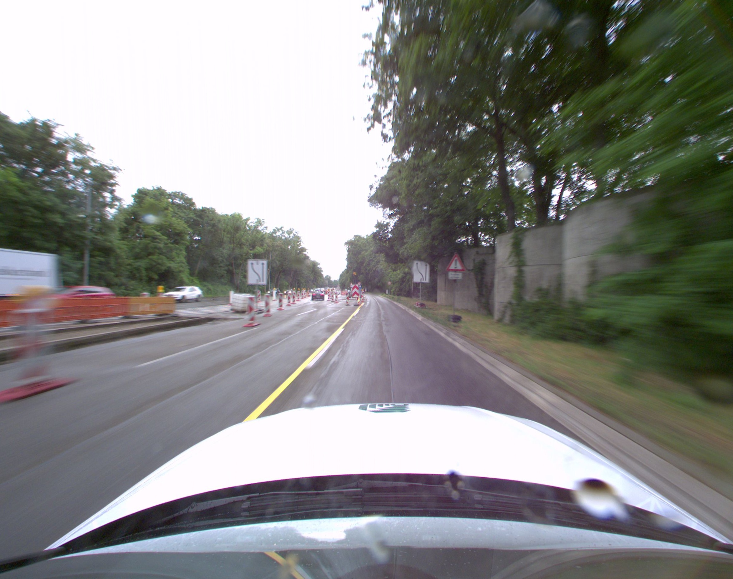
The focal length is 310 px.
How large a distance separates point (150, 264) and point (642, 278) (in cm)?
4060

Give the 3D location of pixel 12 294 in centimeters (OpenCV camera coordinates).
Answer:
(-1951, 27, 1787)

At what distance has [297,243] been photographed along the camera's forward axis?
7783 centimetres

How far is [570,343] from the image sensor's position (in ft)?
23.9

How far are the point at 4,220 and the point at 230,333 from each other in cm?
2617

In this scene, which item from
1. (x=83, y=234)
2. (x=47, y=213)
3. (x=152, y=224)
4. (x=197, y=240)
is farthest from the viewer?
(x=197, y=240)

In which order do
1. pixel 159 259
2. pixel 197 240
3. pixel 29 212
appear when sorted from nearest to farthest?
pixel 29 212 → pixel 159 259 → pixel 197 240

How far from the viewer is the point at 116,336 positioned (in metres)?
10.6

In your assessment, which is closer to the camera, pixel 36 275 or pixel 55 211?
pixel 36 275

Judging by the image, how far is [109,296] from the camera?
68.3ft

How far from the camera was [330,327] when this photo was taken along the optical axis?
41.2 feet

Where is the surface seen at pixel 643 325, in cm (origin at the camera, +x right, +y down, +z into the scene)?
(405, 51, 429)

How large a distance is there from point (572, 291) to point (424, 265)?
567 inches

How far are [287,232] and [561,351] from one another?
253 feet

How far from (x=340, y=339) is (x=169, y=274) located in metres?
36.9

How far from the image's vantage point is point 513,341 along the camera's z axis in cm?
747

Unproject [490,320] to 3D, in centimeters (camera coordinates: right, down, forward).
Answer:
(577, 140, 1388)

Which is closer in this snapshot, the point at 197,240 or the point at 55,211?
the point at 55,211

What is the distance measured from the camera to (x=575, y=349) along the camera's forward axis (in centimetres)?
627

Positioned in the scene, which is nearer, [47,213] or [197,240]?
[47,213]

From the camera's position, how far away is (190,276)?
49.2m

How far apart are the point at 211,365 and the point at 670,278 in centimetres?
806

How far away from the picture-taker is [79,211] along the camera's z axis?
25.4 m
